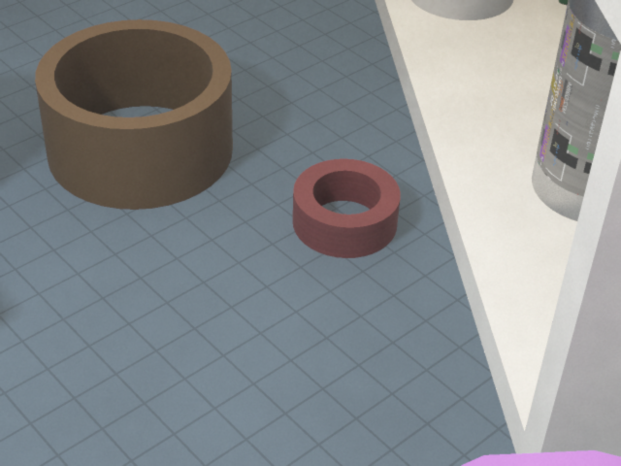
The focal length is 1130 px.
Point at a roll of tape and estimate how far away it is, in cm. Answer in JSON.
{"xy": [340, 227], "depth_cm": 51.2}
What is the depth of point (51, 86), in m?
0.536
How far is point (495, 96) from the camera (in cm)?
59.6
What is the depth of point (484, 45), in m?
0.633
